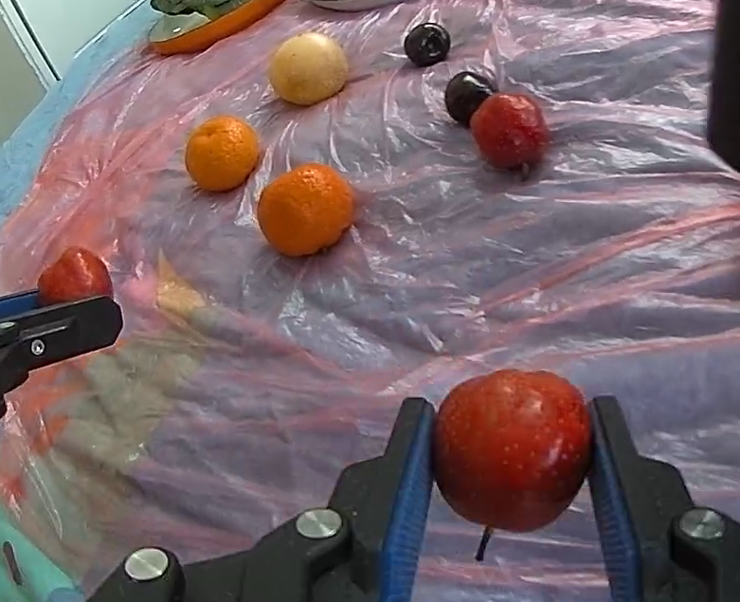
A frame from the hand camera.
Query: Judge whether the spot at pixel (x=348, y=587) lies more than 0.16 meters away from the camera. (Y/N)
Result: N.
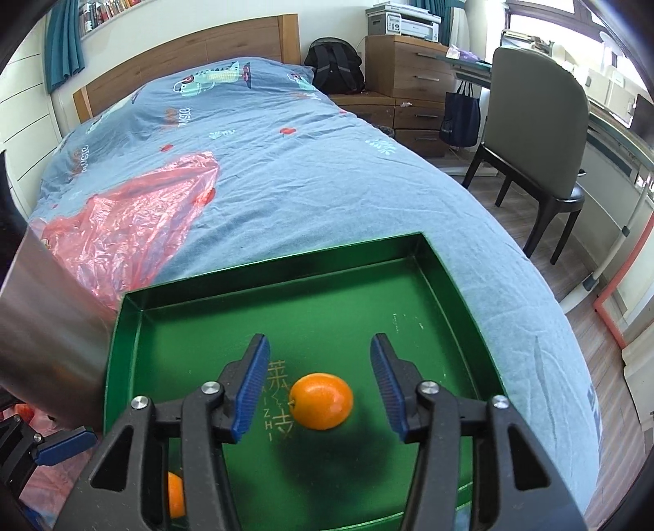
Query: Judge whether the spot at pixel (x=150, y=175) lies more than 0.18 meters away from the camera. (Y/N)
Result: Y.
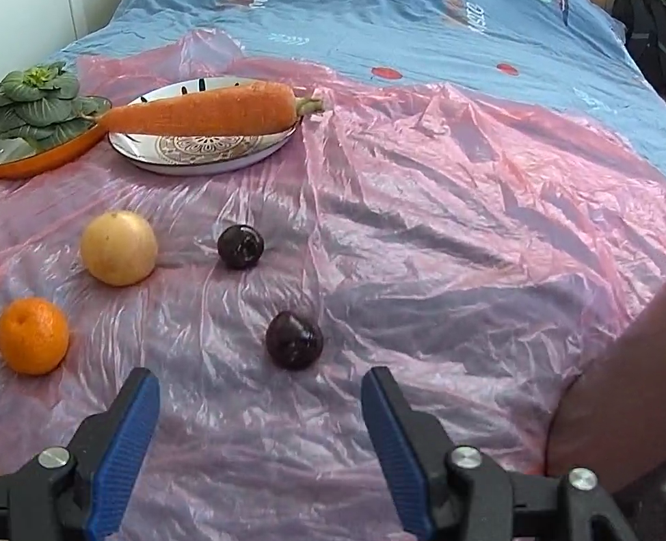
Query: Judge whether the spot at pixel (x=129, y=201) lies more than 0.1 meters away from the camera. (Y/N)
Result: Y.
